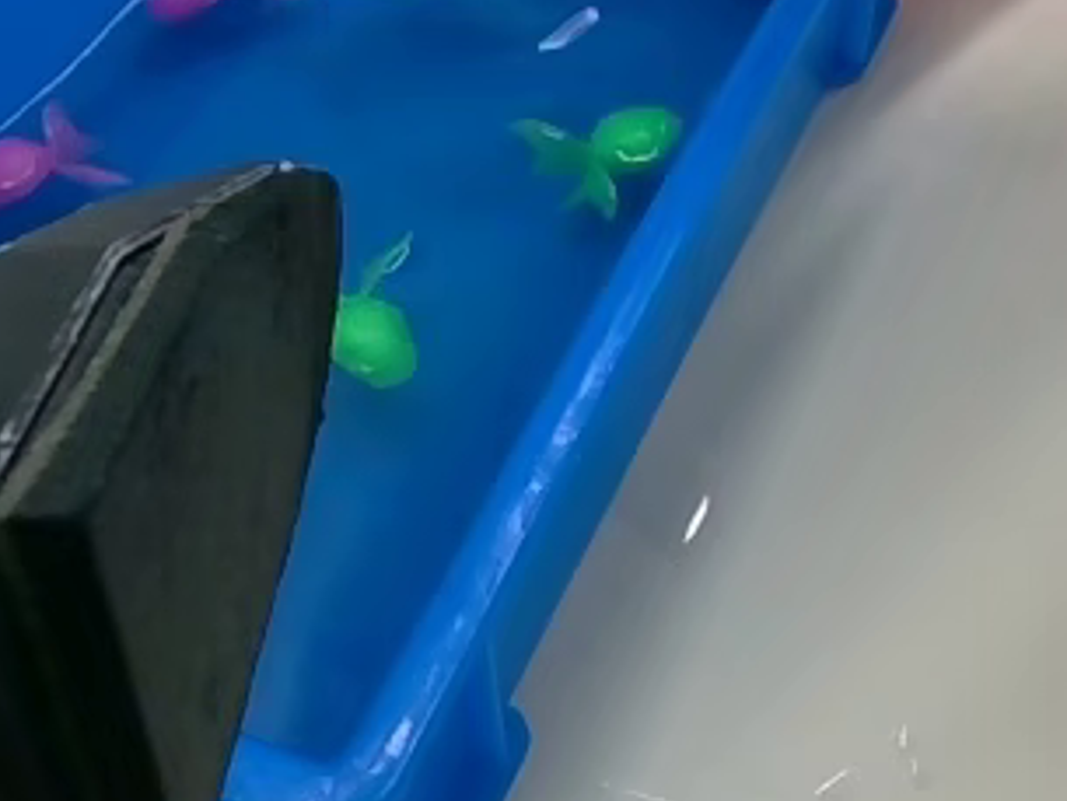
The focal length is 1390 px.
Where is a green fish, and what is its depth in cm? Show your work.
Pixel: (631, 145)
Edges: (598, 129), (609, 219)
Apparent size = √((609 - 598)² + (219 - 129)²) = 91 px
True size ≈ 2.3 cm
Depth = focal length × true size / apparent size = 1390 × 2.3 / 91 = 35.1 cm
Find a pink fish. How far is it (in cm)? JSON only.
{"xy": [8, 166], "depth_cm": 31.0}
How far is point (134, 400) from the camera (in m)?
0.062
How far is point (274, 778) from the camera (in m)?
0.190
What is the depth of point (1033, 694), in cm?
27.9
